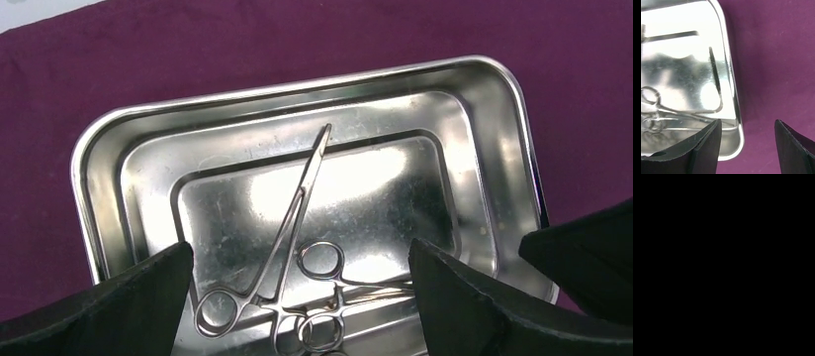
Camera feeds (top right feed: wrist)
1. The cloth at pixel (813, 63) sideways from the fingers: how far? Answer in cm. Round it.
6 centimetres right
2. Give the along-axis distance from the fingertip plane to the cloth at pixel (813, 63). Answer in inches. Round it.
roughly 2 inches
